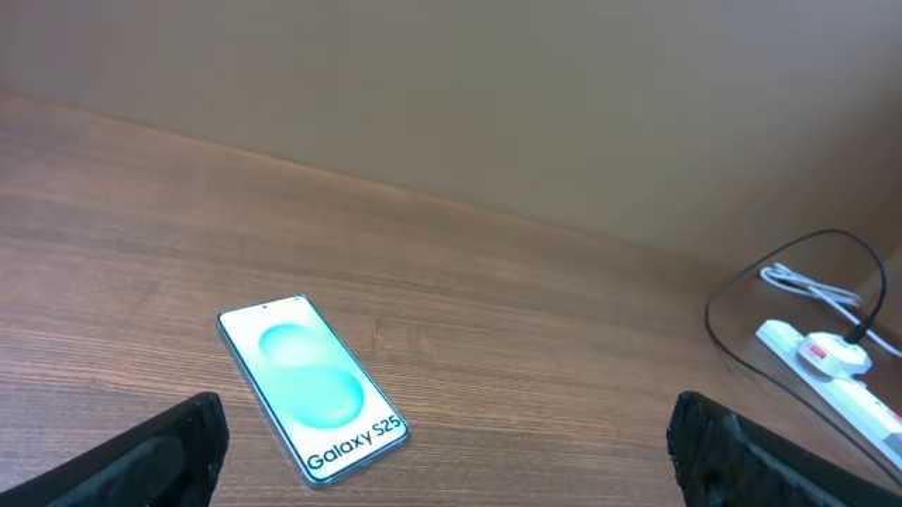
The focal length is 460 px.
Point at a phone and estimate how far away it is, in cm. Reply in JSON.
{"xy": [340, 423], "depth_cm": 27.8}
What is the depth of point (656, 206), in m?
0.717
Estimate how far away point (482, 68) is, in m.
0.560
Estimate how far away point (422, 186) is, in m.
0.636
